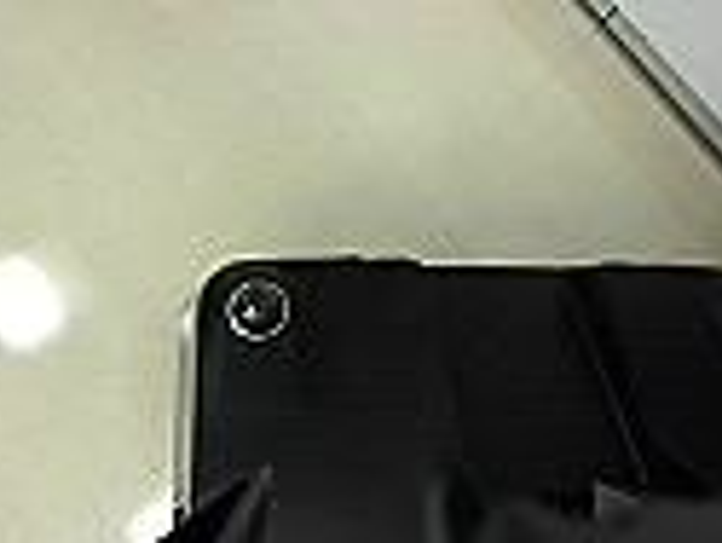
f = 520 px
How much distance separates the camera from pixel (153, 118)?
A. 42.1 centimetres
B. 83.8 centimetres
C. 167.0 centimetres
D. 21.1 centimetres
B
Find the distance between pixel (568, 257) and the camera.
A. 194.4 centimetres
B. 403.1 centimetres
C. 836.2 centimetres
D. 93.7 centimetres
D
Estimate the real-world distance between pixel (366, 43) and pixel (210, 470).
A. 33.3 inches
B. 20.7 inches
A
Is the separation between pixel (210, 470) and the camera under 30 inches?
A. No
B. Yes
B
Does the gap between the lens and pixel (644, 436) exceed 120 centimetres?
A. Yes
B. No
B
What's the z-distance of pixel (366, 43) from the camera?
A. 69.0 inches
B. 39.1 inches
B
